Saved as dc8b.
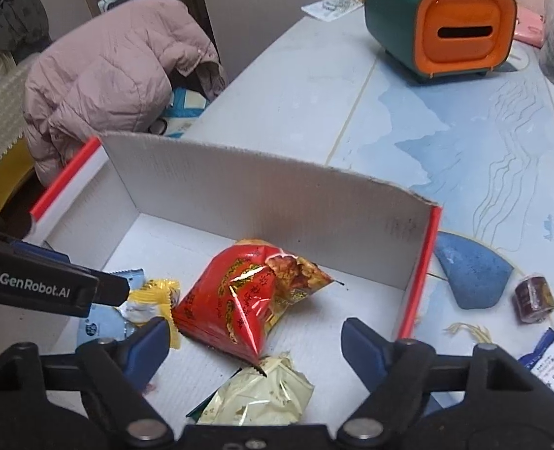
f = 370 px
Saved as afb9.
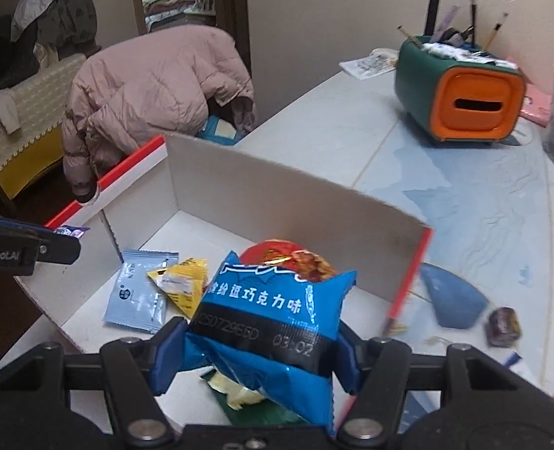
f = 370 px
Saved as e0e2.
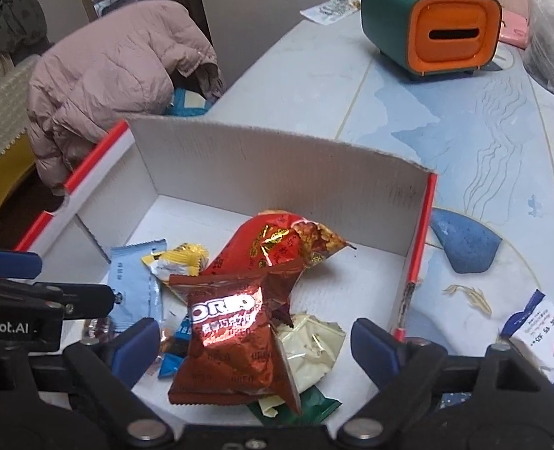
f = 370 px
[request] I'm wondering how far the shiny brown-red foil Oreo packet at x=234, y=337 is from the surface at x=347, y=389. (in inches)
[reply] 4.6
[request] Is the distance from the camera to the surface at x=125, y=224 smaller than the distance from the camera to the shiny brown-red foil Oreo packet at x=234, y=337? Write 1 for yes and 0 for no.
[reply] 0
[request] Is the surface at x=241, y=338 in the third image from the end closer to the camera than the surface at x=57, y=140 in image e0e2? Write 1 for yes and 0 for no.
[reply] 1
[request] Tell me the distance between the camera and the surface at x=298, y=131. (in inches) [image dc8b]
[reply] 16.4
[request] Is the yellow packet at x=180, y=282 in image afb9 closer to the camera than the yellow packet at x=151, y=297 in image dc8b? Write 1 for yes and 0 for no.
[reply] 0
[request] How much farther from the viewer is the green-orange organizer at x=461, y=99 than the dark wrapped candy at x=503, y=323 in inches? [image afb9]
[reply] 7.6
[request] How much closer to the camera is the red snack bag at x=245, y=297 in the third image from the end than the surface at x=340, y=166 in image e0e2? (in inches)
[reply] 2.0
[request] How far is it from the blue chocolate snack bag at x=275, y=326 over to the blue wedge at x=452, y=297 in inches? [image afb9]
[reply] 11.5
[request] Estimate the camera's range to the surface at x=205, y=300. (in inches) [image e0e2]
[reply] 7.9
